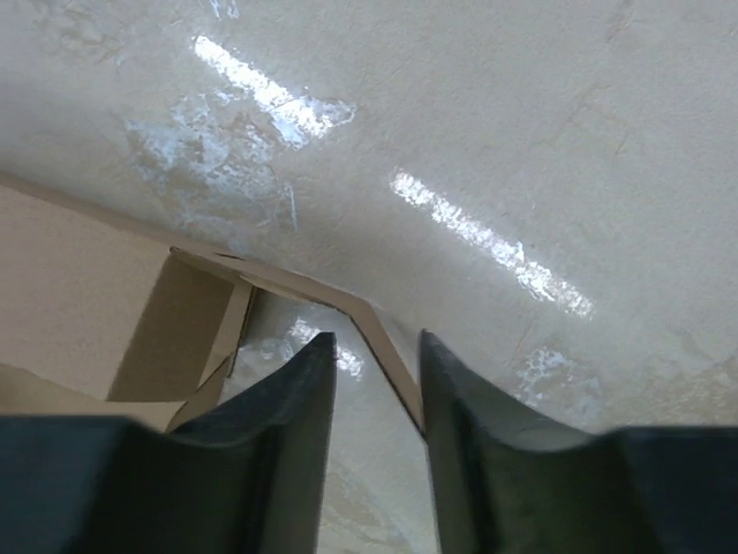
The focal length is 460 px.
Guess how far the spot at pixel (39, 332) is from the lens. Reply in plain English.
Looks like 13.9 cm.

Camera-to-spot at pixel (454, 412) range? Reply in plain English.
It's 9.2 cm away.

Which is the closer of the two, the spot at pixel (49, 275) or the spot at pixel (676, 80)? Reply in plain English.
The spot at pixel (49, 275), by the look of it.

